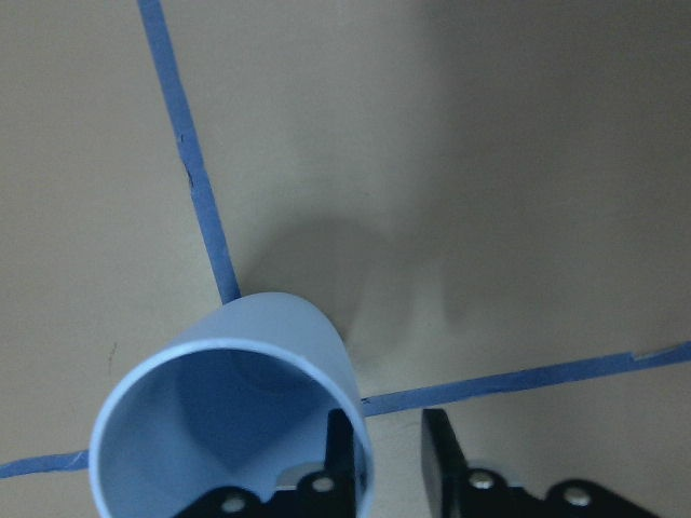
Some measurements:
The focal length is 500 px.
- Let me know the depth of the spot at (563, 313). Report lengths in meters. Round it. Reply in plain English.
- The camera is separated from the spot at (563, 313) by 0.23 meters.
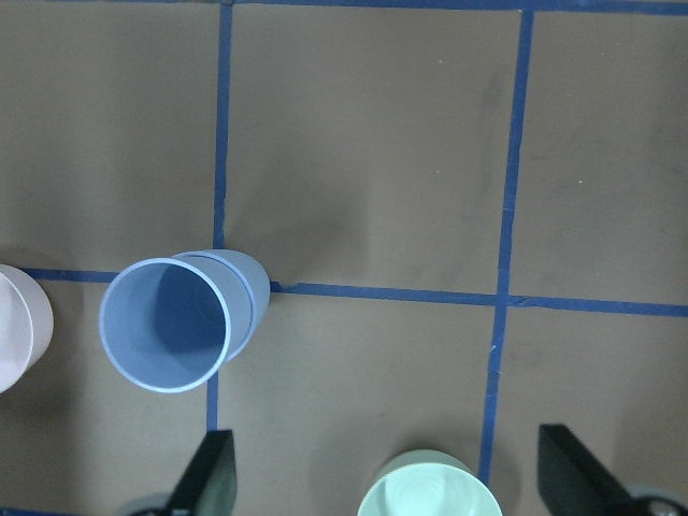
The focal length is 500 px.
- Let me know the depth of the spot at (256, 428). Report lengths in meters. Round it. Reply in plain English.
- The camera is separated from the spot at (256, 428) by 0.45 meters.
